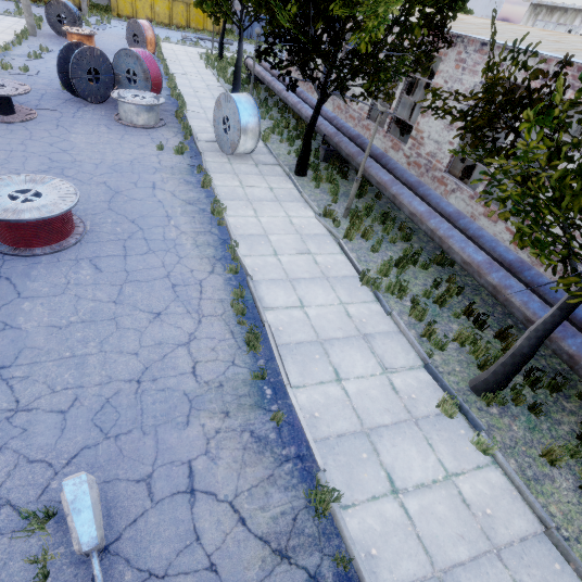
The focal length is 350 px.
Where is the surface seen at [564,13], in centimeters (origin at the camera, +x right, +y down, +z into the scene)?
(2184, -2219, 3065)

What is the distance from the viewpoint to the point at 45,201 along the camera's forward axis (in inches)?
288

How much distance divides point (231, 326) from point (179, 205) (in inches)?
196

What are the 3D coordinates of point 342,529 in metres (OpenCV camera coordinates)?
(0.66, 3.10, 4.38)

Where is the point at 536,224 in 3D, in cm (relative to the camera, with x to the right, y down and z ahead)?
(245, -66, 368)

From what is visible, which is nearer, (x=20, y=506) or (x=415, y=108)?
(x=20, y=506)

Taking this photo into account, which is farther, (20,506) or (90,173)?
(90,173)

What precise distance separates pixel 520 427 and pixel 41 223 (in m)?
10.3

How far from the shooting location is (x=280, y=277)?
8.48 meters

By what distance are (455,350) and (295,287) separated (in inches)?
149

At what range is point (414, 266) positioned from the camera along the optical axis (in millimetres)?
10192

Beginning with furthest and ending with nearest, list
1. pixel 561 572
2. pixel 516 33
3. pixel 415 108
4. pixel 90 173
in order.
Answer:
pixel 415 108 > pixel 516 33 > pixel 90 173 > pixel 561 572

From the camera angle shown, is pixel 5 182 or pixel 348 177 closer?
pixel 5 182

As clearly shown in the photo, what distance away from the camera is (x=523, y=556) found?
4763 millimetres

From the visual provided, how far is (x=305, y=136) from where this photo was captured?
12855 mm

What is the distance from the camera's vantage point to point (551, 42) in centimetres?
1226

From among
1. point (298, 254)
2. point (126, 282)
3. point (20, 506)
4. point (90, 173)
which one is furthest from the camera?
point (90, 173)

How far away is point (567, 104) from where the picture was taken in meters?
3.31

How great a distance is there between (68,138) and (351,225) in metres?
10.3

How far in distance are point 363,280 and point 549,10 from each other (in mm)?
37912

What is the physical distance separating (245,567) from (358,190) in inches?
461

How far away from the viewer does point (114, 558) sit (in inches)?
146

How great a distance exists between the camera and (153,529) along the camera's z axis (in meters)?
4.01
